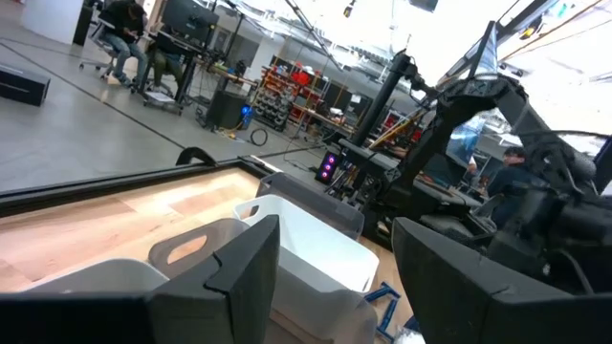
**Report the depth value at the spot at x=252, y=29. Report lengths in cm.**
426.0 cm.

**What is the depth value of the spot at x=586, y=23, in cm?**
272.0 cm.

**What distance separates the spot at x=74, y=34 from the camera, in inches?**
149.1 in.

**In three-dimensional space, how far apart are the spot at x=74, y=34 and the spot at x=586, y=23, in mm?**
5486 mm.

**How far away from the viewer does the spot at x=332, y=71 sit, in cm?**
434.2 cm.

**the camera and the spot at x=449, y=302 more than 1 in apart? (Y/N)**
Y.

